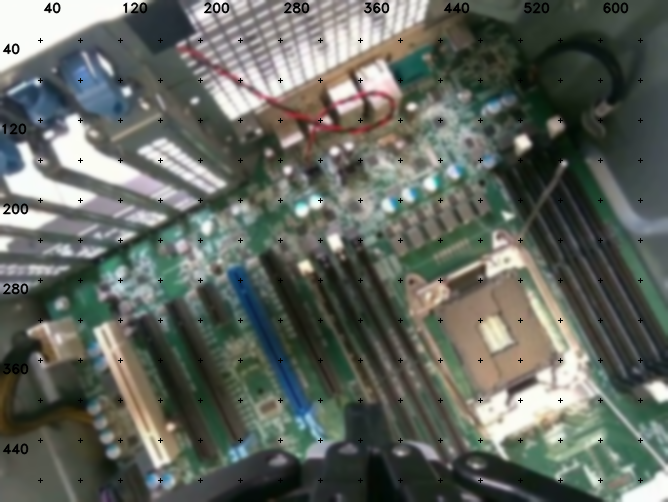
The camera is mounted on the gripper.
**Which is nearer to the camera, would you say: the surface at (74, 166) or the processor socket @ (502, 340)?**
the surface at (74, 166)

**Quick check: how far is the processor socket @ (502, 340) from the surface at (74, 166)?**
approximately 0.224 meters

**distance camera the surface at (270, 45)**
approximately 0.174 meters

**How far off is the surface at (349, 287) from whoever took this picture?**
approximately 0.246 meters

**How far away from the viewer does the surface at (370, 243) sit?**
approximately 0.248 meters

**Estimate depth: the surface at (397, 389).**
approximately 0.241 meters

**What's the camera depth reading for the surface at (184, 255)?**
approximately 0.254 meters

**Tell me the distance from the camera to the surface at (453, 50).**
approximately 0.231 meters

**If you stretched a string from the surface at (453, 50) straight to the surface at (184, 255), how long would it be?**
approximately 0.191 meters

